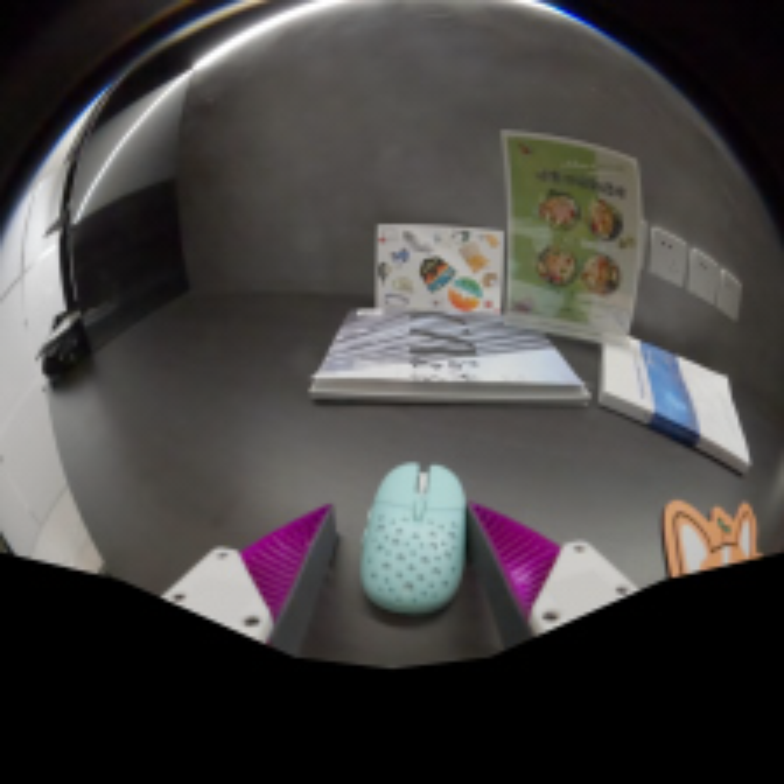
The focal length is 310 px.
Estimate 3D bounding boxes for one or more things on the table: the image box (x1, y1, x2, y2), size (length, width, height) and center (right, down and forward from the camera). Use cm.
mint green computer mouse: [360, 462, 466, 612]; [8.5, 5.2, 5.1]; [1.3, 8.7, 15.9] cm

